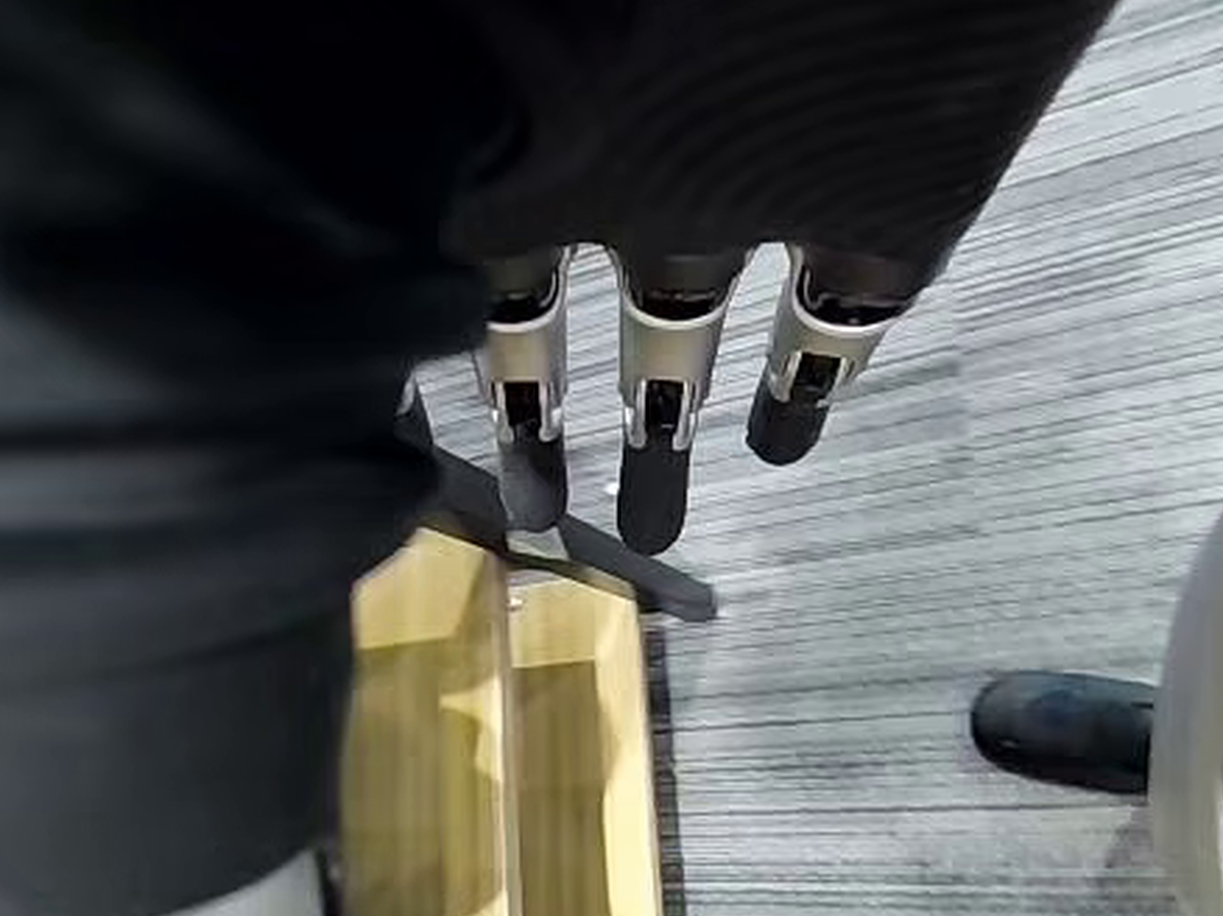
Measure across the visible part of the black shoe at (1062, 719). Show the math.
Real size ≈ 6.4 cm
Edge pixels: (1055, 780), (1068, 675)
Apparent size = √((1068 − 1055)² + (780 − 675)²) = 106 px
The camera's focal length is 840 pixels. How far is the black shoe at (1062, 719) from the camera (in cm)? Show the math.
Depth = focal length × real size ÷ apparent size = 840 × 6.4 ÷ 106 = 50.7 cm
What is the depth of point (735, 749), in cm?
59.9
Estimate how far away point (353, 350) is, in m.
0.053
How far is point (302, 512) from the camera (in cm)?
5.6
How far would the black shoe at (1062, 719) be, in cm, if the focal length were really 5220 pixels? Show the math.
Depth = focal length × real size ÷ apparent size = 5220 × 6.4 ÷ 106 = 315.2 cm
